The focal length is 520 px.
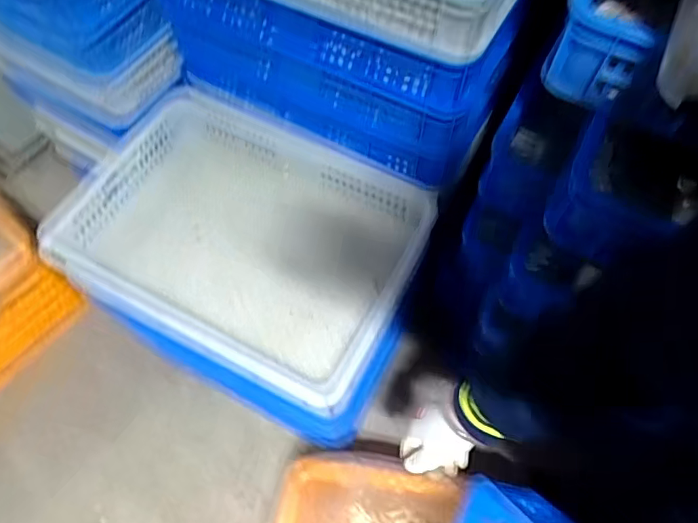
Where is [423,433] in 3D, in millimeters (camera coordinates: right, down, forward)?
(92, 214, 644)

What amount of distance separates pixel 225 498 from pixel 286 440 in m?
0.196

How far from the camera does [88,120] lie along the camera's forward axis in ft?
3.668

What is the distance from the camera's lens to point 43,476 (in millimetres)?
1314

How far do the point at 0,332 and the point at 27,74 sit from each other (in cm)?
64.6

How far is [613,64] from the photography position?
510mm

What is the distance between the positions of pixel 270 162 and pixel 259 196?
6.9cm

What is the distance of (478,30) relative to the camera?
0.671 metres

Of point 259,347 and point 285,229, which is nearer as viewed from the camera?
point 259,347

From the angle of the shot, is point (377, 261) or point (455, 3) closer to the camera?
point (455, 3)

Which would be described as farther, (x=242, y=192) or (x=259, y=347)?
(x=242, y=192)

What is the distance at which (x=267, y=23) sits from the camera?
31.58 inches

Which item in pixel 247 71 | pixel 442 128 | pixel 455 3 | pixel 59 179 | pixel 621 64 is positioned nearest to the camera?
pixel 621 64

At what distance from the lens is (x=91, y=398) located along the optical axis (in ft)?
4.458

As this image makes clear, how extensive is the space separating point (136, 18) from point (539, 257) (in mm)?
809

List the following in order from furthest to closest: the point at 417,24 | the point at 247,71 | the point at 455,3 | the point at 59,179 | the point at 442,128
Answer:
the point at 59,179 → the point at 247,71 → the point at 442,128 → the point at 417,24 → the point at 455,3

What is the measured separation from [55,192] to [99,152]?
400mm

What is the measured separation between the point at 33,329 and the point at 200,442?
1.707 feet

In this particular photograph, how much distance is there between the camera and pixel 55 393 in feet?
4.496

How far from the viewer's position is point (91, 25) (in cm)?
85.2

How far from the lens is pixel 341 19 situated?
709mm

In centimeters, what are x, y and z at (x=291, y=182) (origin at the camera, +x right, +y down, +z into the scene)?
(-11.2, -15.4, 101.1)

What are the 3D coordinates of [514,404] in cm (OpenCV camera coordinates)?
(17.6, 15.2, 54.9)
